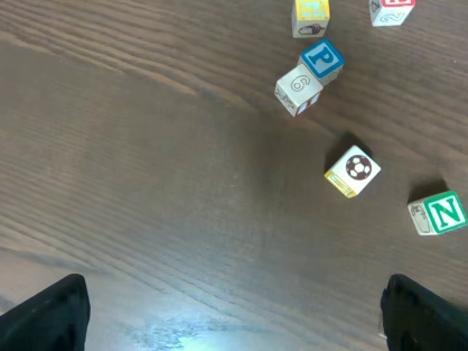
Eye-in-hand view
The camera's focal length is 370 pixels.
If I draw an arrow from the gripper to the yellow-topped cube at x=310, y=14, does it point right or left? Right.
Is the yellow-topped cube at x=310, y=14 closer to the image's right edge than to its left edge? Yes.
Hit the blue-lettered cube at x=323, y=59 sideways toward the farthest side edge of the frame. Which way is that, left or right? Left.
